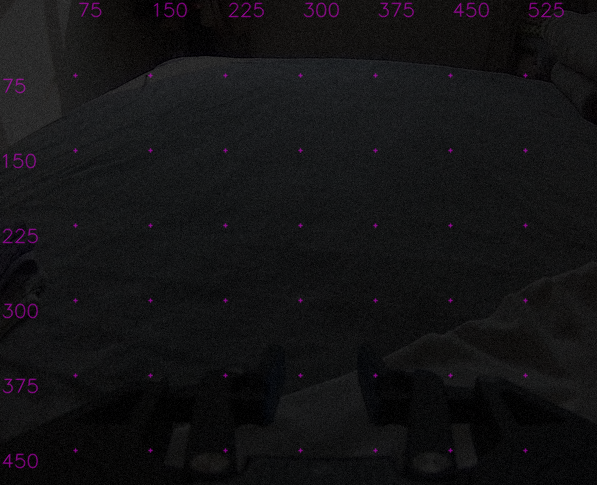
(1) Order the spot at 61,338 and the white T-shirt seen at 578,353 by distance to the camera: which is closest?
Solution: the white T-shirt seen at 578,353
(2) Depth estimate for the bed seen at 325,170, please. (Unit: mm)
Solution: 459 mm
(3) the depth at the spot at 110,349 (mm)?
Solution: 241 mm
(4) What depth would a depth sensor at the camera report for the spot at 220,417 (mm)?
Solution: 74 mm
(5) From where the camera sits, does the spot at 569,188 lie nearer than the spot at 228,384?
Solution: no
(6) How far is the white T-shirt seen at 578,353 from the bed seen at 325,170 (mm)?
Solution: 344 mm
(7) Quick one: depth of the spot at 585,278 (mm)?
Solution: 255 mm
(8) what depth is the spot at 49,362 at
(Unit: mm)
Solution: 227 mm
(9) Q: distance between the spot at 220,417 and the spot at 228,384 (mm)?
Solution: 19 mm
